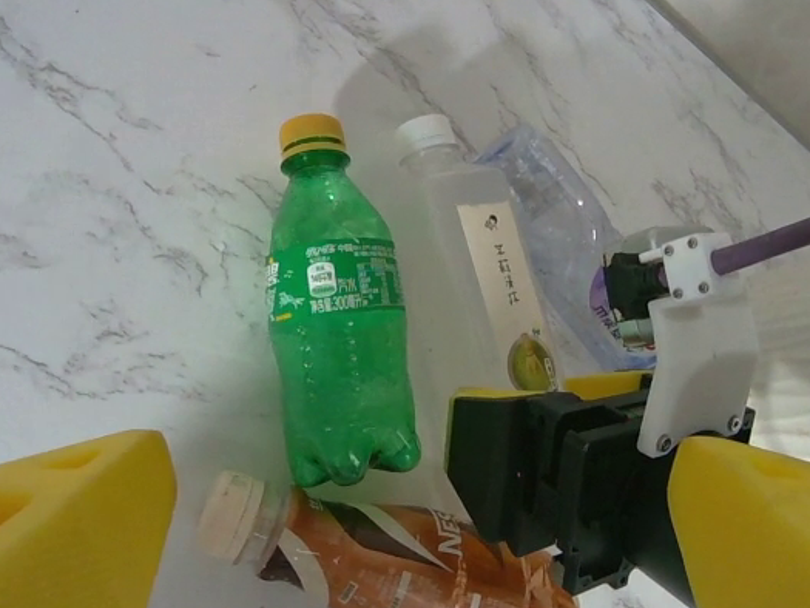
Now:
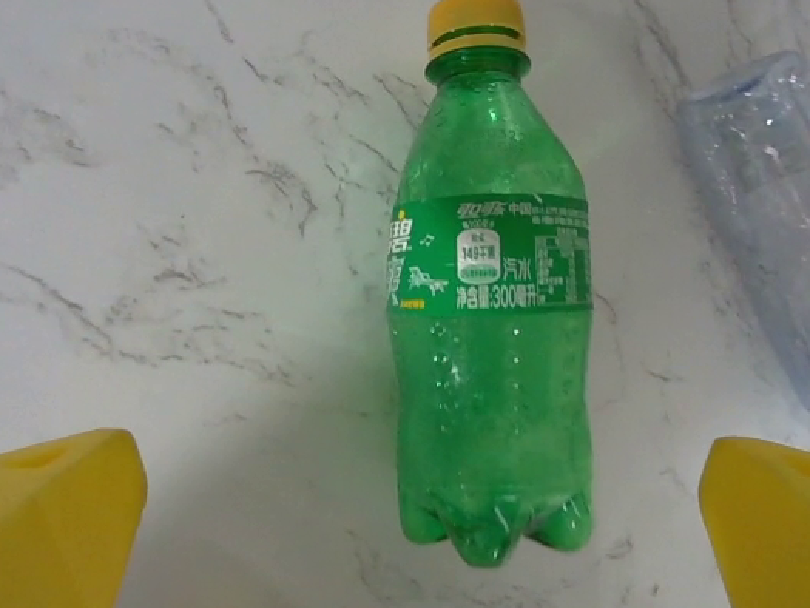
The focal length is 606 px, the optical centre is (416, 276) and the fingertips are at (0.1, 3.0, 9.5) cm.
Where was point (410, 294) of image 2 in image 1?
[281, 311]
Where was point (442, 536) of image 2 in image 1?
[322, 478]
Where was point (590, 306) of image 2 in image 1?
[402, 307]
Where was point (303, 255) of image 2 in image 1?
[202, 309]
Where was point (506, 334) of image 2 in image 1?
[345, 326]
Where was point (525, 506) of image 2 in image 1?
[372, 442]
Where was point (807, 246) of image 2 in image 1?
[566, 252]
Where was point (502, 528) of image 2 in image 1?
[358, 458]
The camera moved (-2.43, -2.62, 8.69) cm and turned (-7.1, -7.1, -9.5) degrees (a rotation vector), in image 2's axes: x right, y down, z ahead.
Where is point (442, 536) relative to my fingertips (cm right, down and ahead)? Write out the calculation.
In image 1: (322, 478)
Lens distortion: small
Without the rotation = (322, 478) rotated by (7.1, 7.1, 9.5) degrees = (375, 384)
Disparity in y = 384 − 536 = -152 px
Pixels from centre = 384 − 276 = 108 px
Depth = (focal length × move down − pixels from centre × move ahead) / disparity = (606 × (-2.62) − 108 × 8.69) / (-152) = (-1587.72 − 938.52) / (-152) = -2526.24 / (-152) = 16.6 cm
Right of the camera = (x − centre x) × depth / focal length = (442 − 416) × 16.6 / 606 = 0.7 cm
Down from the camera = (y − centre y) × depth / focal length = (536 − 276) × 16.6 / 606 = 7.1 cm
From the fingertips = (right, down, depth) − fingertips = (0.7, 7.1, 16.6) − (0.1, 3.0, 9.5) = (0.6, 4.1, 7.1) cm
Is that point where the fingertips would close? no
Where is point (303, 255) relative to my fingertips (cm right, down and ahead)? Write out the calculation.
In image 1: (202, 309)
Lens distortion: small
Without the rotation = (202, 309) rotated by (7.1, 7.1, 9.5) degrees = (286, 206)
Disparity in y = 206 − 255 = -49 px
Pixels from centre = 206 − 276 = -70 px
Depth = (focal length × move down − pixels from centre × move ahead) / disparity = (606 × (-2.62) − (-70) × 8.69) / (-49) = (-1587.72 − (-608.3)) / (-49) = -979.42 / (-49) = 20.0 cm
Right of the camera = (x − centre x) × depth / focal length = (303 − 416) × 20.0 / 606 = -3.7 cm
Down from the camera = (y − centre y) × depth / focal length = (255 − 276) × 20.0 / 606 = -0.7 cm
From the fingertips = (right, down, depth) − fingertips = (-3.7, -0.7, 20.0) − (0.1, 3.0, 9.5) = (-3.8, -3.7, 10.5) cm
Is that point where the fingertips would close? no
